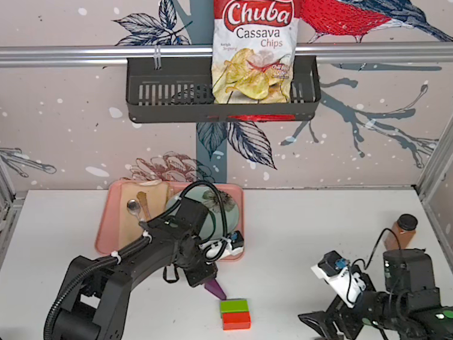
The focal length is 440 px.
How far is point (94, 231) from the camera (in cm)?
113.4
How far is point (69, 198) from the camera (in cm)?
123.0
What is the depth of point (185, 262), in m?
0.89
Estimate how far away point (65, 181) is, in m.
1.24
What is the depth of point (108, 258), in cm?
62.7
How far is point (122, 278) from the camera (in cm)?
60.1
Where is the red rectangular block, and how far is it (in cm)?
(240, 321), 94.9 cm
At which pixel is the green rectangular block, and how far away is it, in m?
(226, 306), 0.983 m
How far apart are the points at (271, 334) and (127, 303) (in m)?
0.45
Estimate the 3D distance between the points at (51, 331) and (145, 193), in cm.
65.8
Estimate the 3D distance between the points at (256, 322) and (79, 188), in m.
0.65
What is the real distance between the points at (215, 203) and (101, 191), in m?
0.33
